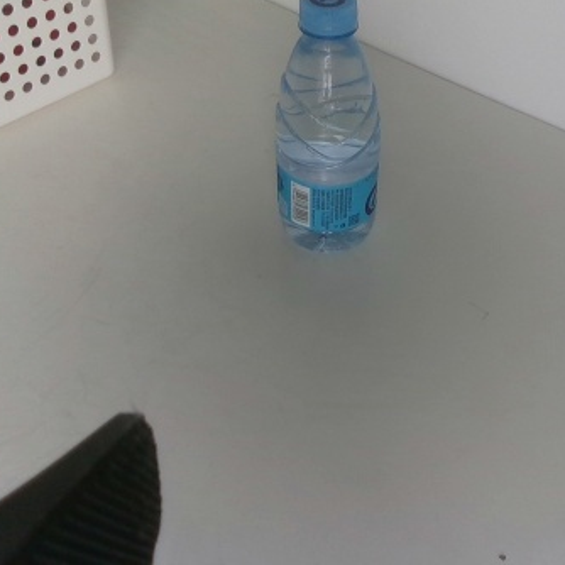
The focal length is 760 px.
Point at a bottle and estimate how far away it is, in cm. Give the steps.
Pixel: (325, 110)
Edges: (276, 120), (378, 120)
Size in pixels = 378 - 276 = 102 px
Real size: about 6.2 cm
Distance from the camera = focal length * real size / size in pixels = 760 * 6.2 / 102 = 46.2 cm
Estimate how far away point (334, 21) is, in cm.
42.1
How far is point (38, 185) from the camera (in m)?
0.557
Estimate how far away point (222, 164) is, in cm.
58.4
